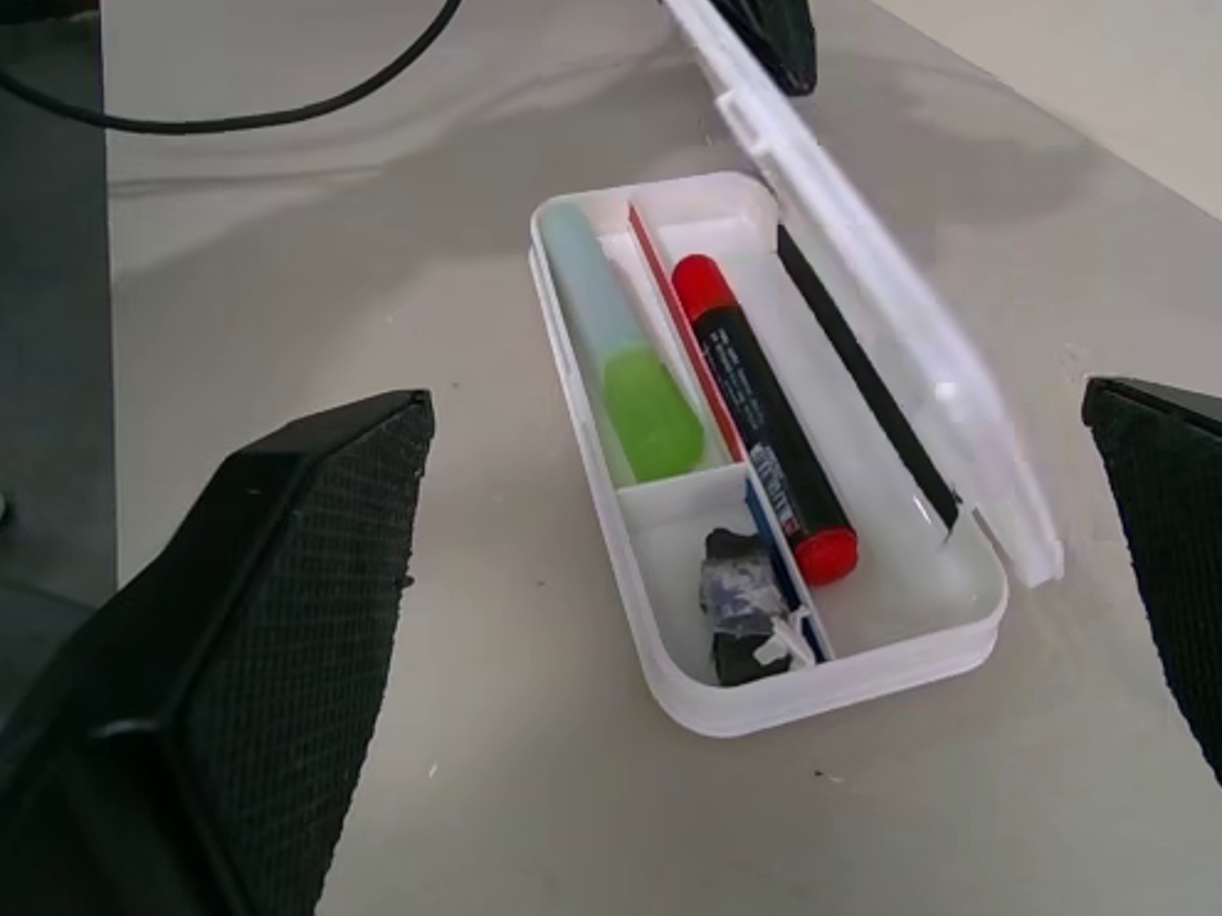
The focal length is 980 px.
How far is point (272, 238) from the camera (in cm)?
35.9
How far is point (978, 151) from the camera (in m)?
0.42
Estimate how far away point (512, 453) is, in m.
0.29
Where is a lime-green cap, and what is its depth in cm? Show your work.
Position in the image: (613, 371)
Opposite edges: (612, 428), (685, 398)
Apparent span = √((685 − 612)² + (428 − 398)²) = 79 px
Real span ≈ 2.2 cm
Distance from the camera = focal length × real span ÷ apparent span = 980 × 2.2 ÷ 79 = 27.3 cm
